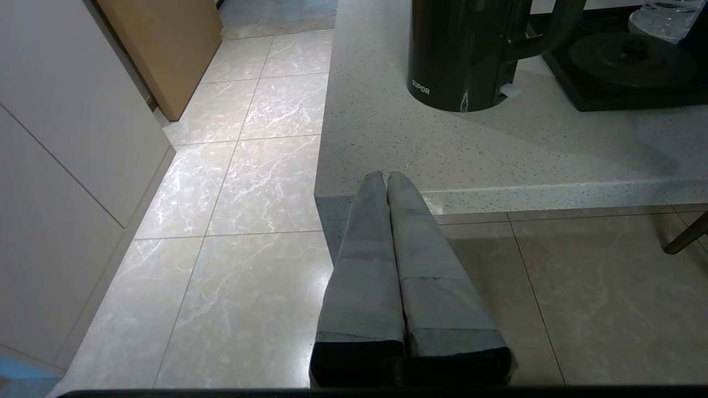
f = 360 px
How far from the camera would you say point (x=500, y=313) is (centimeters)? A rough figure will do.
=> 117
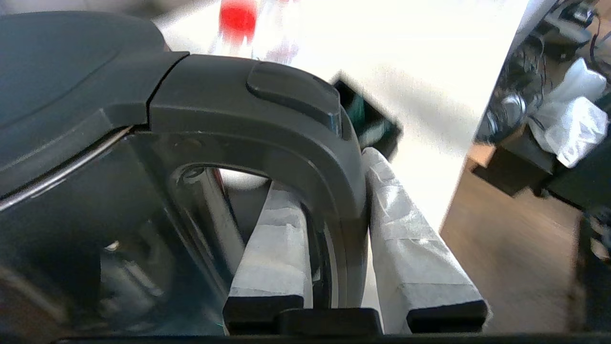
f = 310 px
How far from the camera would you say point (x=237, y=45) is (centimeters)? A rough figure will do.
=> 29
